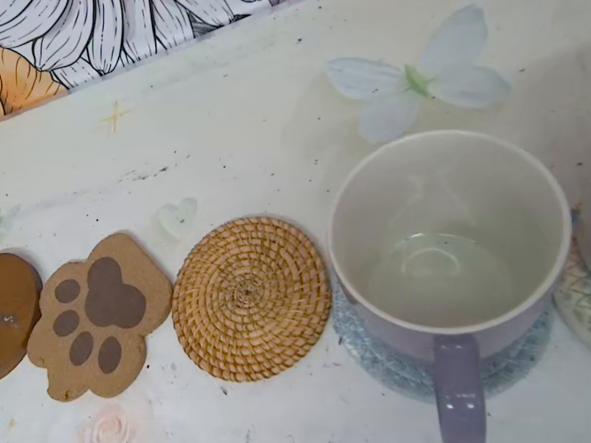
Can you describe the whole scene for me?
A row of coasters runs across a pale, slightly marked surface, including a brown one with a paw print and a round woven one. On the right, a purple mug with a whitish inside rests on a bluish coaster, with a white flower design above it. Part of a black-and-white line drawing of petals, with a patch of orange, shows in the top left corner.

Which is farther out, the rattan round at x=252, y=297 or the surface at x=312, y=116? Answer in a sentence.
That's the surface at x=312, y=116.

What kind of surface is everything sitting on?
A whitish surface with floral decorations

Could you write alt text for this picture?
A purple mug with a pale interior stands beside a row of assorted coasters on a pale, flower-patterned surface.

